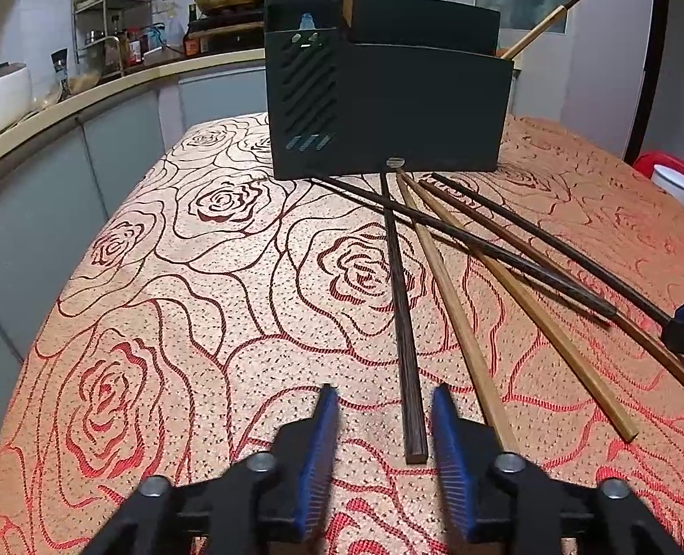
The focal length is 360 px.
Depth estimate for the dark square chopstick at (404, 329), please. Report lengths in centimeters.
15.3 cm
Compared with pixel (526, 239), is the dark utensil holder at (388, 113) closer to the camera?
No
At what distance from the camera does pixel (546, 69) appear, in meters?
0.830 m
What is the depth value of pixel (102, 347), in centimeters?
15.3 cm
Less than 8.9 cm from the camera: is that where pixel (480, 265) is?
No
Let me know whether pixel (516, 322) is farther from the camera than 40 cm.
No
